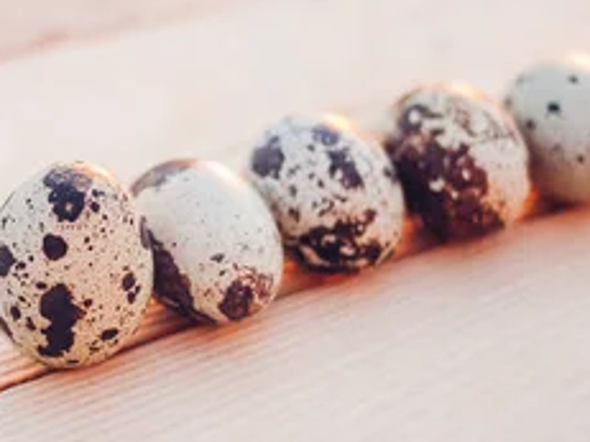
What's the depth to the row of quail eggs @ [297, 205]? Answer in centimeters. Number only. 35
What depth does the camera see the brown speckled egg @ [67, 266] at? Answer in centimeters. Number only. 33
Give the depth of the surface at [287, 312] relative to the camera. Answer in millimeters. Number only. 356
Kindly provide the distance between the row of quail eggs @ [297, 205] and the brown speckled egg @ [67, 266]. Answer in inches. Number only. 2
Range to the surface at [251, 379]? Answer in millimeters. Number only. 343
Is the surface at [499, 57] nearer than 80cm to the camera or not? Yep.
